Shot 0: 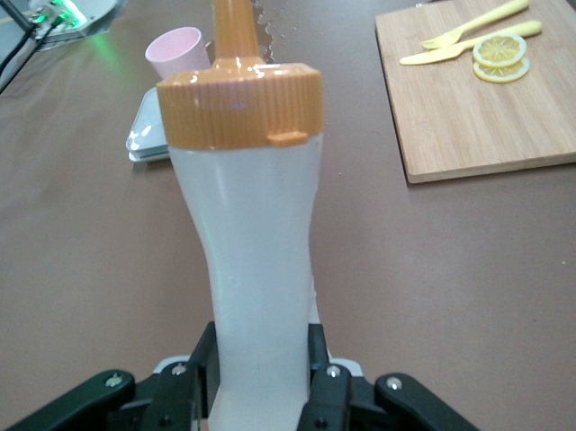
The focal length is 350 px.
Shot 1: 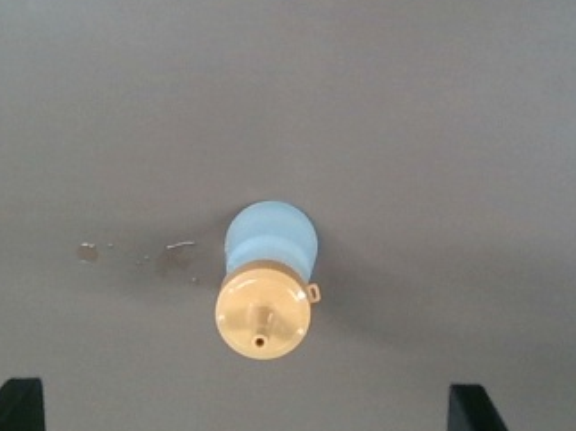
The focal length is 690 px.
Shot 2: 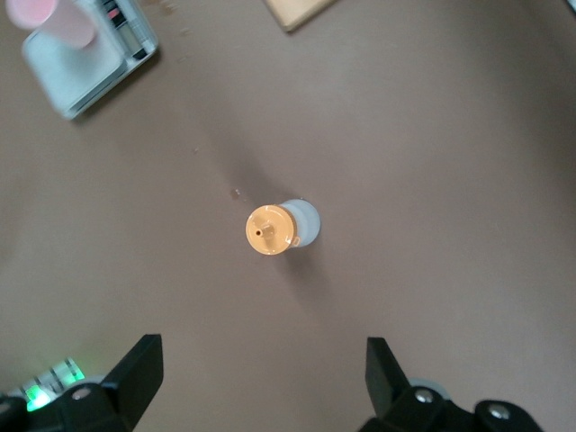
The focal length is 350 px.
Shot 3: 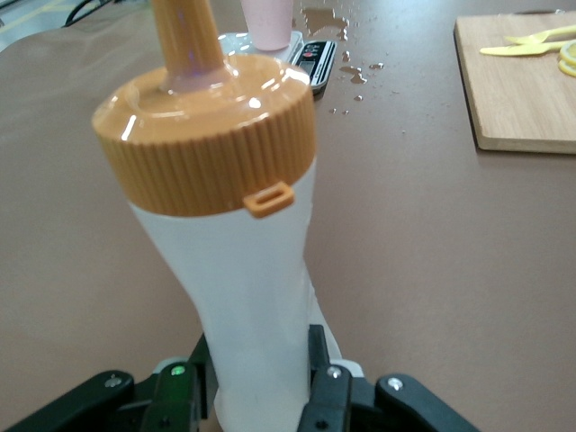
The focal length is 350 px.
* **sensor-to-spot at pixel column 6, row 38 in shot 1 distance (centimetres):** 51.3
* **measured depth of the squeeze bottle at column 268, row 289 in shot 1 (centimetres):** 38.6
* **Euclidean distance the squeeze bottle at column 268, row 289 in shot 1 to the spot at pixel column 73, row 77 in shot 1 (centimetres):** 24.9
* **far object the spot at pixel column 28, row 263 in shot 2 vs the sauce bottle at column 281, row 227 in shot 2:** spot at pixel column 28, row 263 in shot 2
